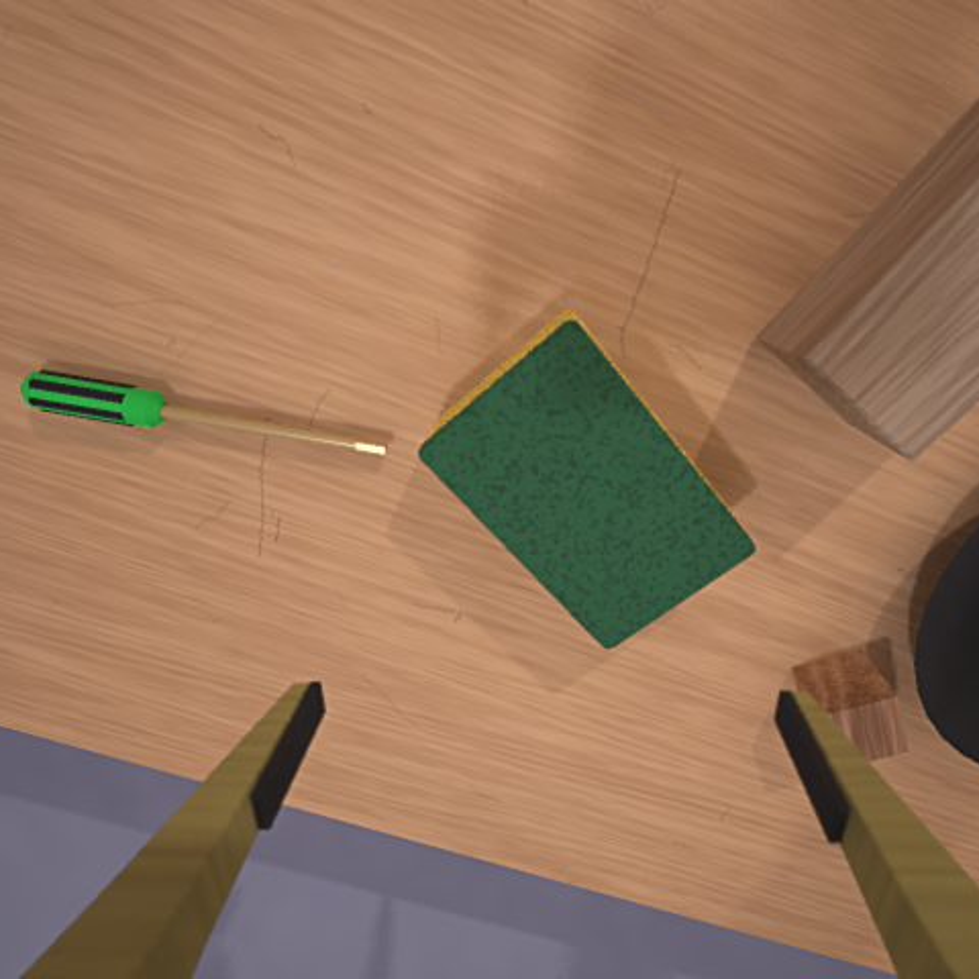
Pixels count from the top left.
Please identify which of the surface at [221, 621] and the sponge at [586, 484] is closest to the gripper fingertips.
sponge at [586, 484]
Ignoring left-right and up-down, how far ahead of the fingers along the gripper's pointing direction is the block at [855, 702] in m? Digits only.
0.096
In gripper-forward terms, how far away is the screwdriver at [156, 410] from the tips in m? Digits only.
0.110
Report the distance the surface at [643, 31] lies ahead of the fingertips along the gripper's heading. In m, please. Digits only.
0.124
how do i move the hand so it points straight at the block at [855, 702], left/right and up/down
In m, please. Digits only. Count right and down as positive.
(0.113, 0.086)
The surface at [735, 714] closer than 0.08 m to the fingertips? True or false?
False.
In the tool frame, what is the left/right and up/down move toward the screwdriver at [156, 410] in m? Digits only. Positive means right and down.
(-0.131, -0.020)
